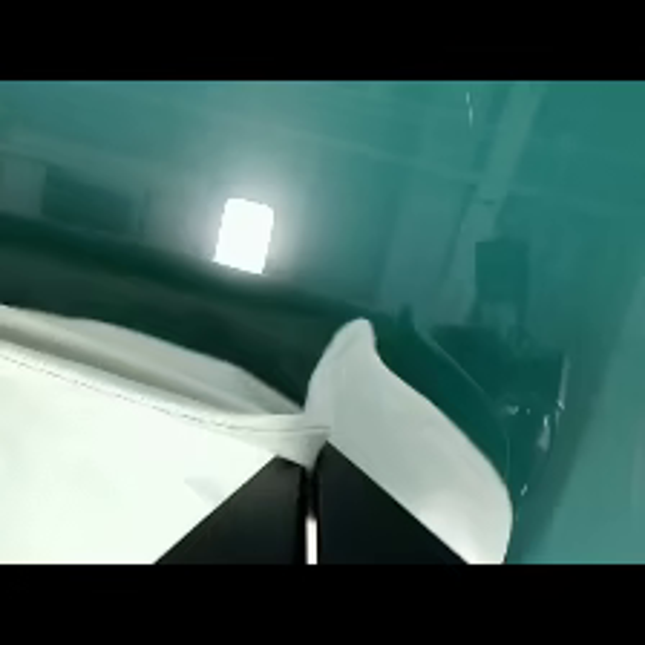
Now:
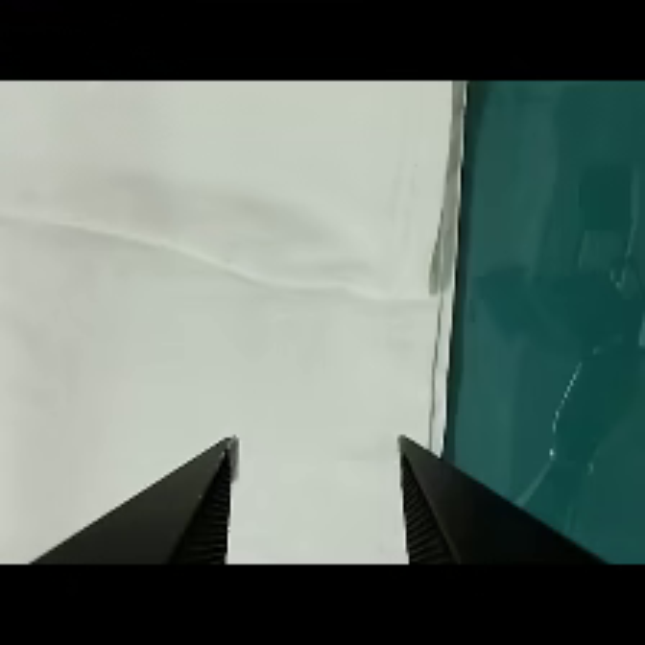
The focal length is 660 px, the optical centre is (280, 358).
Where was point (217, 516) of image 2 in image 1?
on the gripper
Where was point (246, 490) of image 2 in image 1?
out of view
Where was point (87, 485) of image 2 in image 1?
out of view
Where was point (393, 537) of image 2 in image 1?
out of view
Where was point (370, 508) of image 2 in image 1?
out of view
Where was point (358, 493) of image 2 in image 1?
out of view
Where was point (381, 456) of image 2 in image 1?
out of view
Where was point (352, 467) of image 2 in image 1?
out of view
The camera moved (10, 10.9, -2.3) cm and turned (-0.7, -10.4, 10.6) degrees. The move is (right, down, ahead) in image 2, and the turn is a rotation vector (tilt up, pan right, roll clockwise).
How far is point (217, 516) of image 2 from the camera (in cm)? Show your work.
In image 1: it moves with the camera, so can't triangulate
Depth by eye ≈ 14.6 cm
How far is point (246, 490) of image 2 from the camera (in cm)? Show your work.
In image 1: out of view, so can't triangulate
Depth by eye ≈ 39.9 cm
